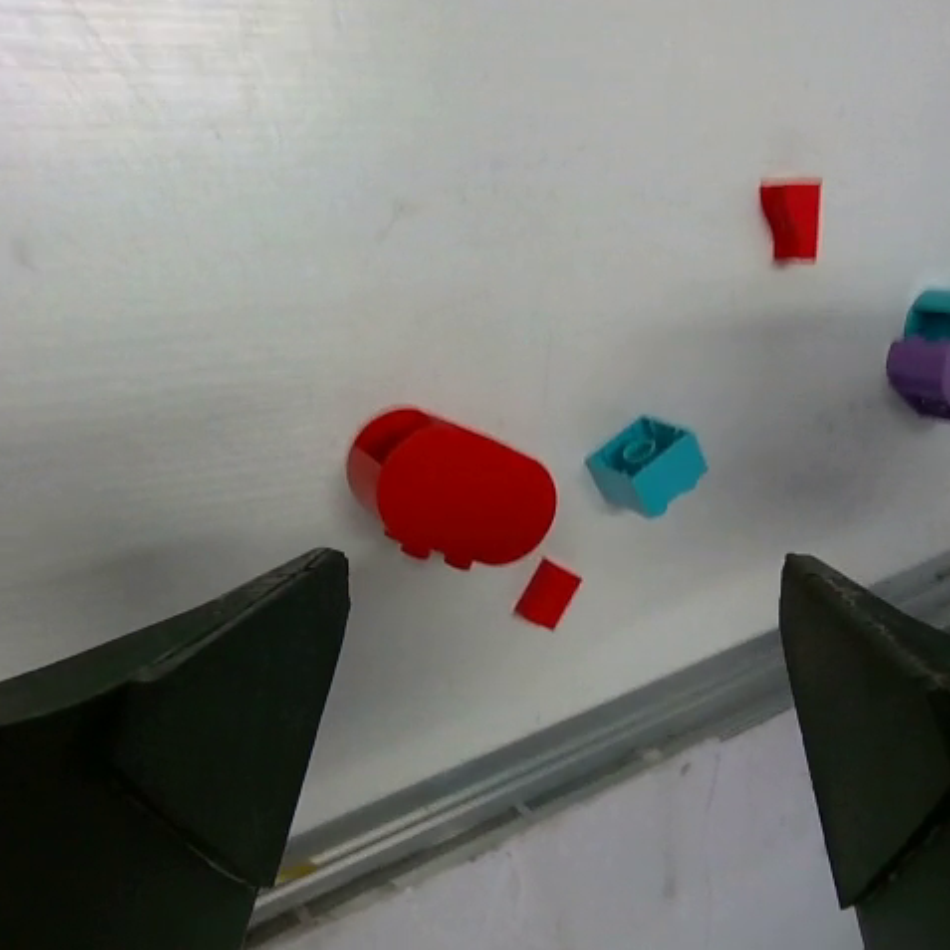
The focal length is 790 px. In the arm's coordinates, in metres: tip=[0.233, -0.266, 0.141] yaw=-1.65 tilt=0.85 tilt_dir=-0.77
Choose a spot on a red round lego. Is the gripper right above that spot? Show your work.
Red round lego: at (455, 492)
Where the gripper would land: (361, 457)
Offset right in the picture ≈ 0.025 m
Offset up in the picture ≈ -0.012 m
Picture right, in the arm's axes = (cos(yaw), sin(yaw)) = (cos(-1.65), sin(-1.65)) = (-0.079, -0.997)
Picture up, in the arm's axes = (-sin(yaw), cos(yaw)) = (0.997, -0.079)
Move = offset right × picture right + offset up × picture up = 0.025 × (-0.079, -0.997) + (-0.012) × (0.997, -0.079) = (-0.014, -0.024) m
Target = tip + move = (0.233, -0.266) + (-0.014, -0.024) = (0.219, -0.290) m
Distance to move = √((-0.014)² + (-0.024)²) = 0.028 m
Lined up (within 0.02 m)? 0.028 ≥ 0.02, so no
